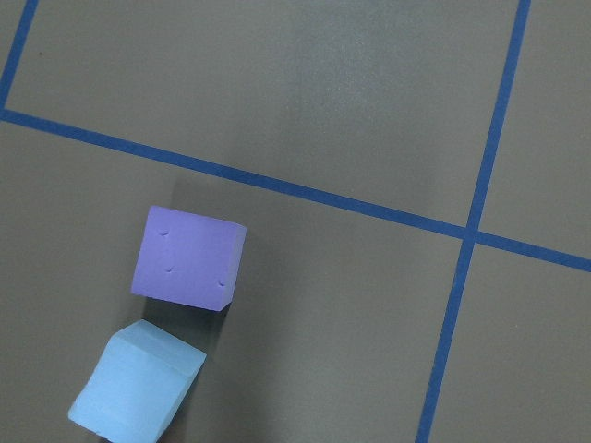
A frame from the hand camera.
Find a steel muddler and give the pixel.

I can't tell, because I don't see any steel muddler.

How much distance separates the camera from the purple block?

roughly 285 mm

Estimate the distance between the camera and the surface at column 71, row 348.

roughly 338 mm

